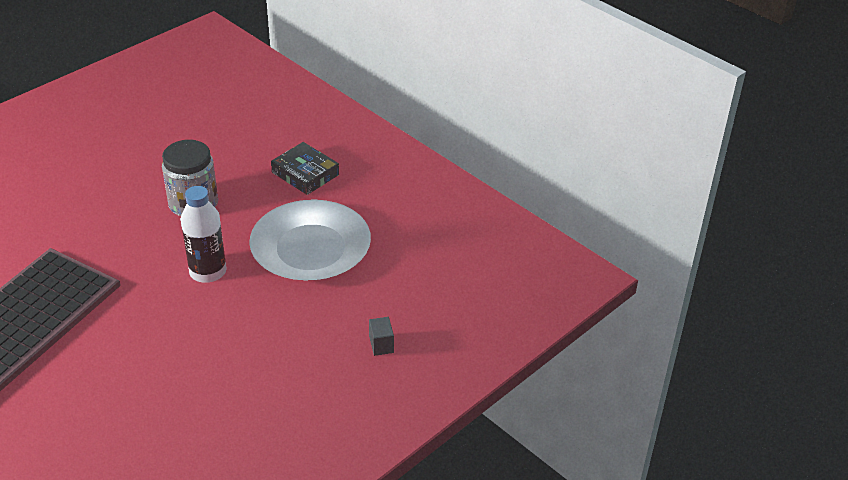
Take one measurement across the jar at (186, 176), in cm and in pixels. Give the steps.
Real size ~ 7.3 cm
Edges: (164, 180), (214, 172)
Size in the image = sqrt((214 - 164)**2 + (180 - 172)**2) = 51 px
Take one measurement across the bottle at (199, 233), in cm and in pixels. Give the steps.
Real size ~ 5.3 cm
Edges: (183, 236), (221, 231)
Size in the image = sqrt((221 - 183)**2 + (236 - 231)**2) = 38 px
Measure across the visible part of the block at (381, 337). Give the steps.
Real size ~ 4.6 cm
Edges: (379, 318), (384, 353)
Size in the image = sqrt((384 - 379)**2 + (353 - 318)**2) = 35 px
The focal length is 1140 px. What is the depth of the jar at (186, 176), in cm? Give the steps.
Distance = focal length * real size / size in the image = 1140 * 7.3 / 51 = 163.2 cm
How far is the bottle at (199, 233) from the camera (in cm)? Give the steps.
Distance = focal length * real size / size in the image = 1140 * 5.3 / 38 = 159.0 cm
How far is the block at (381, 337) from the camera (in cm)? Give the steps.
Distance = focal length * real size / size in the image = 1140 * 4.6 / 35 = 149.8 cm
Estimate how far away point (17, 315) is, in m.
1.537
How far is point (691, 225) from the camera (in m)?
1.695
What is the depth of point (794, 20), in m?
3.602
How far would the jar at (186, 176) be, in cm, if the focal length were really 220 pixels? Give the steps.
Distance = focal length * real size / size in the image = 220 * 7.3 / 51 = 31.5 cm
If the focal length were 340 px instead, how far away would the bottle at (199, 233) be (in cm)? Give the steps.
Distance = focal length * real size / size in the image = 340 * 5.3 / 38 = 47.4 cm
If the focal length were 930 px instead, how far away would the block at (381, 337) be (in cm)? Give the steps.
Distance = focal length * real size / size in the image = 930 * 4.6 / 35 = 122.2 cm
